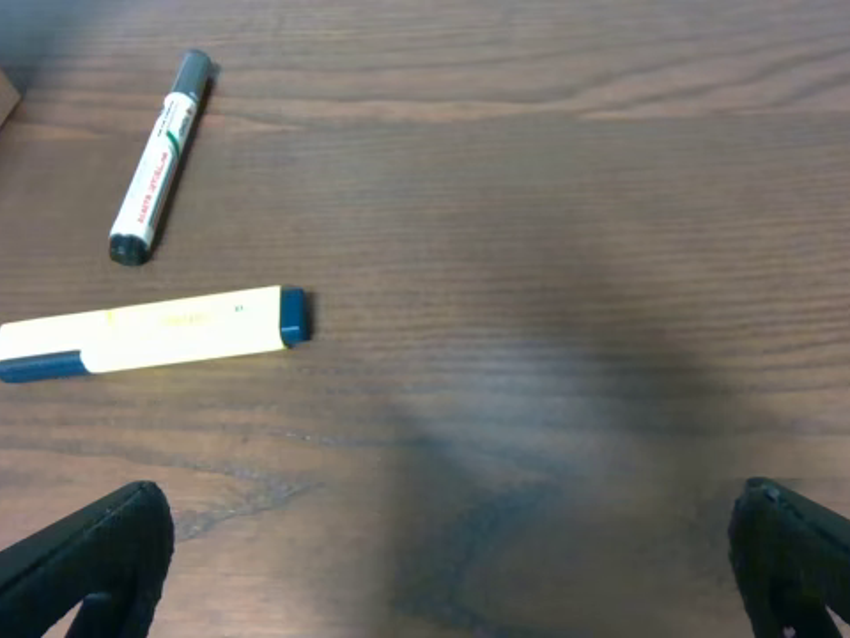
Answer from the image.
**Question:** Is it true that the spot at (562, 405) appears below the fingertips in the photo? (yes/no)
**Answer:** no

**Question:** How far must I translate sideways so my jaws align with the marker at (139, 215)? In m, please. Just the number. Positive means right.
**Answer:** -0.134

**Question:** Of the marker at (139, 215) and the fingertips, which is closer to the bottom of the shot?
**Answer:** the fingertips

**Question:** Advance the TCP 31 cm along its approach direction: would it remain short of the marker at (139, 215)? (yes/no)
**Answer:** no

